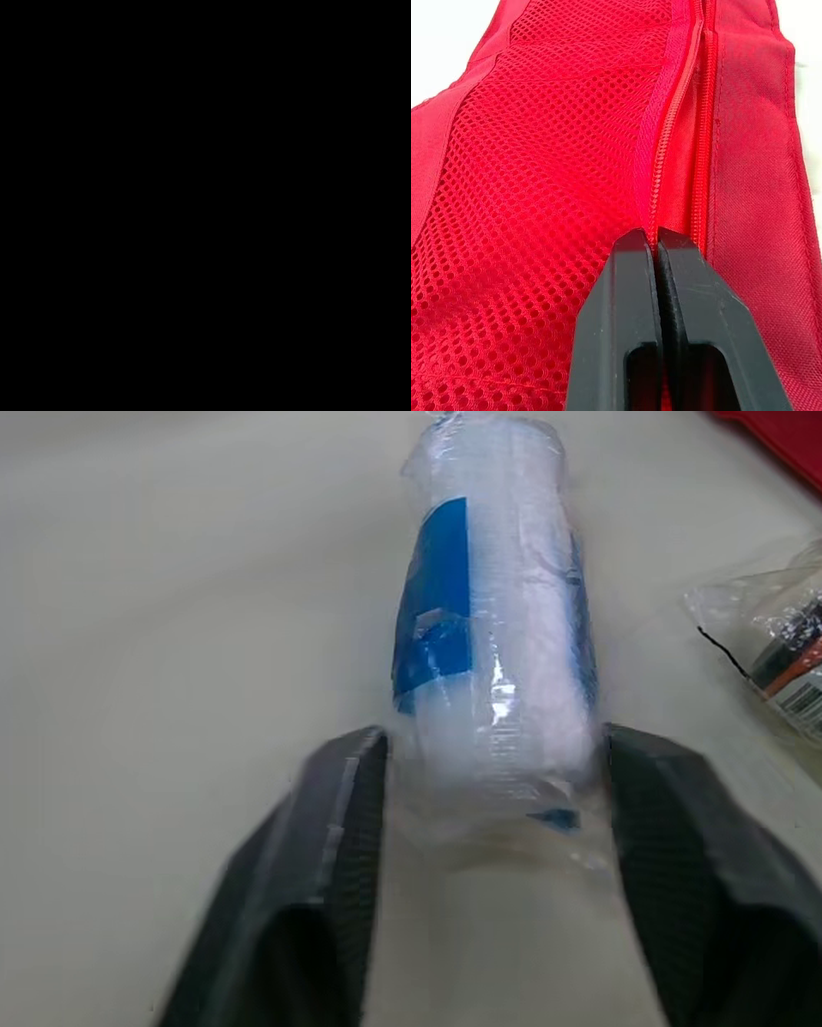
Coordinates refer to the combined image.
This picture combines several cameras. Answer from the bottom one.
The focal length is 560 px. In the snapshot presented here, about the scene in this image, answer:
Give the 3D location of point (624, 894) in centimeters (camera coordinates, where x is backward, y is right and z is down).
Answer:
(-8.7, 3.4, 2.8)

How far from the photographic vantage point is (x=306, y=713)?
109mm

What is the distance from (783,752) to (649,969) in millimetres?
61

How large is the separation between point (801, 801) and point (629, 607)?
0.177ft

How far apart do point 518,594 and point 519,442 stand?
0.151 feet

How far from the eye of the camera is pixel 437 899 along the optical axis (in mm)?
92

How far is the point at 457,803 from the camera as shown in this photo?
91 mm

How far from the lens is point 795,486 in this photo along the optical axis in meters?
0.149

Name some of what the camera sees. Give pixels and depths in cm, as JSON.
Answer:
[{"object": "blue label", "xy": [440, 577], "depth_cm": 10.5}]

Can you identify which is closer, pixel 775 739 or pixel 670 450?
pixel 775 739

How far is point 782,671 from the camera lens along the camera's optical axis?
0.111m

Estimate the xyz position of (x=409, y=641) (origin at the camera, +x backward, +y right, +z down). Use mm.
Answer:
(-107, 0, -15)

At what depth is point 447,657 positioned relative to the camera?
0.314 feet

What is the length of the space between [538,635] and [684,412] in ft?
0.389

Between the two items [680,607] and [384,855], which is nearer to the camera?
[384,855]

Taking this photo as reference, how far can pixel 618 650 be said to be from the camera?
0.121 meters

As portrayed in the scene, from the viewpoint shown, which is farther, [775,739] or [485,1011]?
[775,739]

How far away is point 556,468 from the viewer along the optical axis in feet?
0.403
